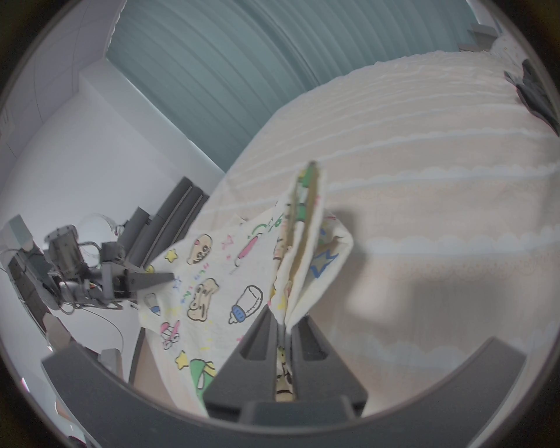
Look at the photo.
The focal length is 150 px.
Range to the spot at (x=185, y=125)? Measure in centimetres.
150.7 cm.
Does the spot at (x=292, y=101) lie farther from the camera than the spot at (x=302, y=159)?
Yep.
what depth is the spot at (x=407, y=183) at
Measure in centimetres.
11.9 cm.
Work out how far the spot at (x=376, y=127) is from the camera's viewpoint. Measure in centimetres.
19.3 cm.
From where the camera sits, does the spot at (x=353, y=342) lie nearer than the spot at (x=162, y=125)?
Yep.
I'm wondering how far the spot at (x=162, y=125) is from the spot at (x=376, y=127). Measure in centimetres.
228.8 cm.
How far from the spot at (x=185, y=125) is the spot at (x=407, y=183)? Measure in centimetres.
226.6 cm.
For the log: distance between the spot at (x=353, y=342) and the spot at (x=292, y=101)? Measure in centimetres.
128.6 cm.
